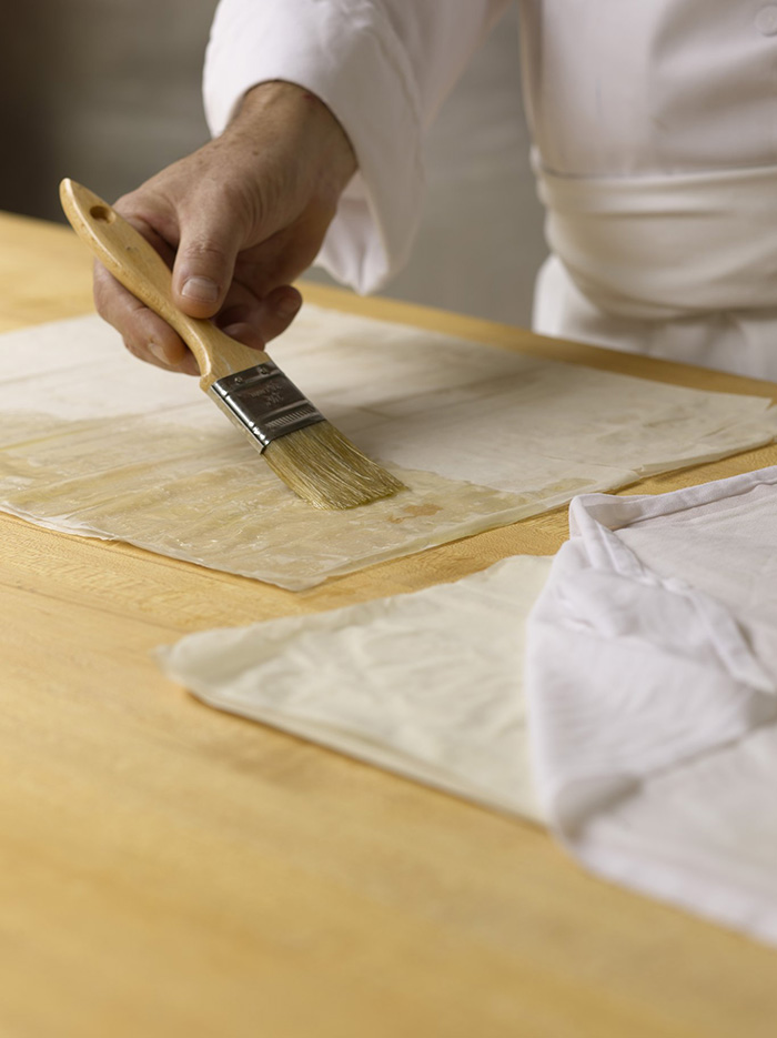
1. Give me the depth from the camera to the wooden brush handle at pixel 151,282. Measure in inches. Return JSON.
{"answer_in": 33.6}
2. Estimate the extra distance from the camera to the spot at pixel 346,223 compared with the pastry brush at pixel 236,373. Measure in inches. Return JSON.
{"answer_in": 9.9}
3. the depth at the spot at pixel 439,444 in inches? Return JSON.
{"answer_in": 33.5}
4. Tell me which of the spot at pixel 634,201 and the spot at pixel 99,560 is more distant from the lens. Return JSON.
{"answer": "spot at pixel 634,201"}
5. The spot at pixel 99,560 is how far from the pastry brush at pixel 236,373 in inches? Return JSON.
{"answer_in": 5.3}
